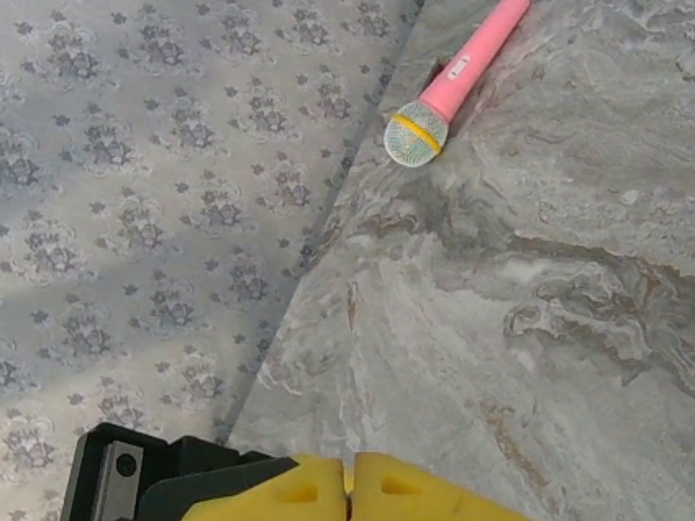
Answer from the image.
If I'm looking through this camera, how far away is the microphone at column 454, row 77? Approx. 0.547 m.
Using depth, how far is the point at column 272, row 192 from the microphone at column 454, row 77? Approx. 0.252 m.
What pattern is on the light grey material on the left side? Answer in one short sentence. It has a repeating floral pattern in darker grey.
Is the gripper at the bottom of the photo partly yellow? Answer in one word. Yes
camera-to-point at column 272, row 192 minus camera-to-point at column 445, row 77? Approx. 0.159 m.
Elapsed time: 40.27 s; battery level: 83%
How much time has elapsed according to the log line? 40.27 s
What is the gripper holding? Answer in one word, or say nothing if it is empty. Nothing
Between the point at column 589, row 156 and the point at column 164, row 338, how far is it? Approx. 0.444 m.
